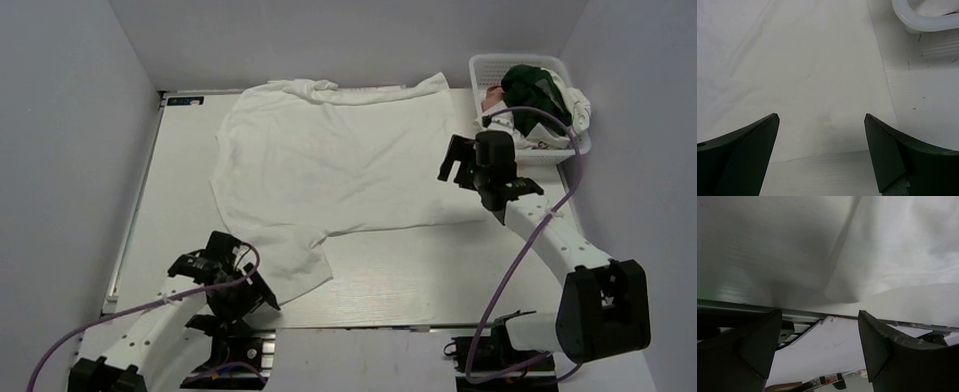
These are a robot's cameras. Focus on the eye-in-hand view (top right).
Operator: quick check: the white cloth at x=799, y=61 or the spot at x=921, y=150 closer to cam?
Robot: The spot at x=921, y=150.
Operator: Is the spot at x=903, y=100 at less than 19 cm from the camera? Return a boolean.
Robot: false
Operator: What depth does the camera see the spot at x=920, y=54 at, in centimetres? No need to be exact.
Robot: Looks like 25 cm.
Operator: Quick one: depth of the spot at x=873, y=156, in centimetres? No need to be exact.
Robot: The depth is 12 cm.
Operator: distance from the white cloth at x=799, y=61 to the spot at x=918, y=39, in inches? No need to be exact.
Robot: Roughly 8 in.
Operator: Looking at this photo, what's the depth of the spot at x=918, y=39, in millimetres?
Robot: 250 mm.
